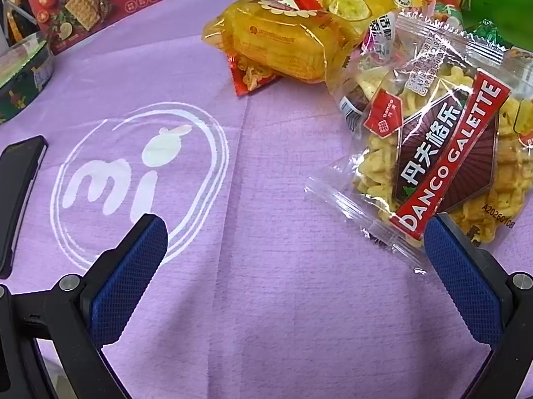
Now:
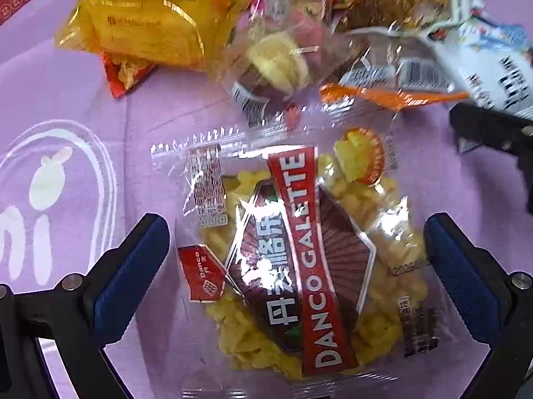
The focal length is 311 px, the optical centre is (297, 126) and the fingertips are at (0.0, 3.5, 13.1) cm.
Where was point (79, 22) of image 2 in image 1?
[223, 26]
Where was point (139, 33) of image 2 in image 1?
[275, 45]
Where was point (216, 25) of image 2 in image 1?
[334, 53]
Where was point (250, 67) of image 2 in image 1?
[356, 88]
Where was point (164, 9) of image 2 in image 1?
[299, 30]
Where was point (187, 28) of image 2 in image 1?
[315, 49]
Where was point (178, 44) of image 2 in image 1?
[304, 60]
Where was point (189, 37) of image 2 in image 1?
[315, 57]
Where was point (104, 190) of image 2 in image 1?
[216, 161]
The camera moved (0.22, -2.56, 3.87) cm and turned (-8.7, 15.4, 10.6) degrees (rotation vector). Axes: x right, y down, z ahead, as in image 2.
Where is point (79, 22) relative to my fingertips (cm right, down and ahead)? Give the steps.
Match in image 1: (223, 26)
Lens distortion: too large to triangulate
Depth by eye ≈ 12.8 cm
Right of the camera ≈ -11.5 cm
Down from the camera ≈ -5.5 cm
From the fingertips = (right, down, depth) − fingertips = (-11.5, -5.5, 12.8) − (0.0, 3.5, 13.1) = (-11.5, -9.0, -0.3) cm
Would closing now pinch that exact spot? no
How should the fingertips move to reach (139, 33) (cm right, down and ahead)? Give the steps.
Match in image 1: (275, 45)
Lens distortion: too large to triangulate
Depth by eye ≈ 13.6 cm
Right of the camera ≈ -7.9 cm
Down from the camera ≈ -4.6 cm
From the fingertips = (right, down, depth) − fingertips = (-7.9, -4.6, 13.6) − (0.0, 3.5, 13.1) = (-7.9, -8.1, 0.5) cm
Would closing now pinch that exact spot? no
